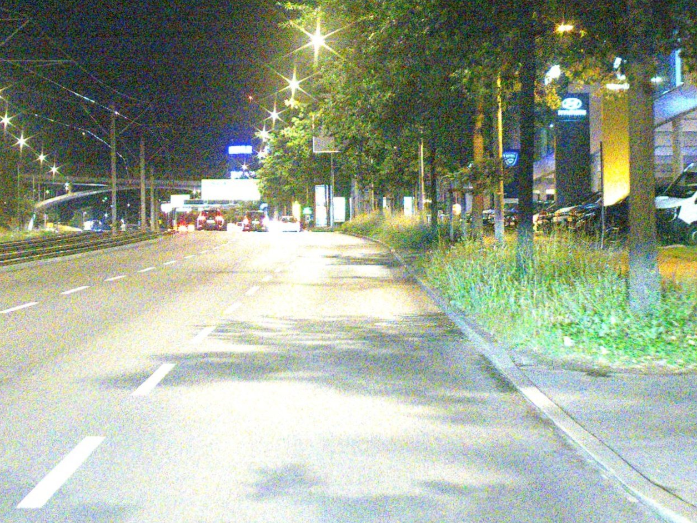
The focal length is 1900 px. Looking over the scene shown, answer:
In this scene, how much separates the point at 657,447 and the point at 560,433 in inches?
51.3

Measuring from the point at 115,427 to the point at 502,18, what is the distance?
727 inches

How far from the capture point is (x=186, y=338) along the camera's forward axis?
890 inches

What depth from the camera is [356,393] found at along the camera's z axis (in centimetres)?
1634

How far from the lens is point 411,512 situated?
9883 millimetres

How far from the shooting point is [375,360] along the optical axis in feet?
65.2

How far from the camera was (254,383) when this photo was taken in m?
17.1

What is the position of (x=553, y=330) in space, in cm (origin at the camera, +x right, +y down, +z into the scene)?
(217, 73, 2020)

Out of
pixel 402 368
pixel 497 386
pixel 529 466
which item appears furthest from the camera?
pixel 402 368

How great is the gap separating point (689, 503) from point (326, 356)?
410 inches

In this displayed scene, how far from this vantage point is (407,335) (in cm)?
2354

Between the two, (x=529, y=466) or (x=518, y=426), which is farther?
(x=518, y=426)

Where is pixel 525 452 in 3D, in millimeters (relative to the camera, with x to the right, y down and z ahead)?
(1149, 1235, 12447)

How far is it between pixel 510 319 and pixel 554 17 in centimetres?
1027

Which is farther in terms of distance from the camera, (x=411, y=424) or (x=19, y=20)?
(x=19, y=20)

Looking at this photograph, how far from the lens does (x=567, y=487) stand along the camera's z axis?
10859mm

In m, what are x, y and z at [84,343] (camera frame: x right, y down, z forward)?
(-2.96, 0.92, 21.29)

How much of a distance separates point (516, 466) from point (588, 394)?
441 cm

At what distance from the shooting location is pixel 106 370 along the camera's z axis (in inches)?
716

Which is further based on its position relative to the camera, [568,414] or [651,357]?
[651,357]

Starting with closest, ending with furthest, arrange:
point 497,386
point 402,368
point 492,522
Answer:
point 492,522, point 497,386, point 402,368

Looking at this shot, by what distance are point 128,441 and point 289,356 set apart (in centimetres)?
747

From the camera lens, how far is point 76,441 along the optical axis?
1261cm
